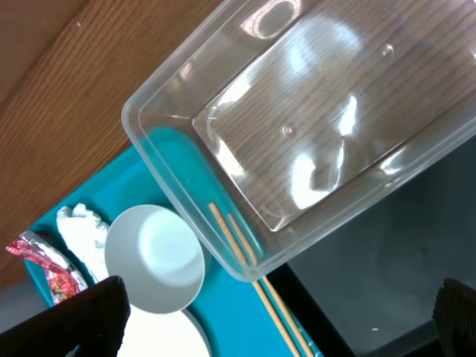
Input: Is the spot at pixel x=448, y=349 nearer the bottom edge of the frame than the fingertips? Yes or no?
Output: Yes.
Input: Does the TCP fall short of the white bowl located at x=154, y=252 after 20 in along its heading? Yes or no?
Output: No
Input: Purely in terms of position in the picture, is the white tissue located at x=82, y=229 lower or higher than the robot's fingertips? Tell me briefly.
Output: In the picture, the white tissue located at x=82, y=229 appears higher than the robot's fingertips.
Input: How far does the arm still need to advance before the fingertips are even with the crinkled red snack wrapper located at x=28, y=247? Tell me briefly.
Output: Approximately 9.7 in.
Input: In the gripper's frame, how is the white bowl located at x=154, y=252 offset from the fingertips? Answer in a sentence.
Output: In the end effector's own frame, reaching the white bowl located at x=154, y=252 takes a move of 6.0 in to the left, 6.8 in down and 9.5 in forward.
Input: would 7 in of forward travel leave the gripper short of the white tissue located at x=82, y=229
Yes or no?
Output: Yes
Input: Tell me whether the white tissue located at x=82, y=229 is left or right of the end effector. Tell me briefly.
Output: Left, I think.
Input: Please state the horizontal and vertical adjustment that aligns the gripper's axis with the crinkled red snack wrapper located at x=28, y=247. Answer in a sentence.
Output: Move the gripper 12.3 in to the left and 6.7 in down.
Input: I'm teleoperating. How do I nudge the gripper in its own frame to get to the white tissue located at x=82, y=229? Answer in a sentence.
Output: In the gripper frame, the offset from the fingertips to the white tissue located at x=82, y=229 is 9.4 in to the left, 5.7 in down and 9.8 in forward.
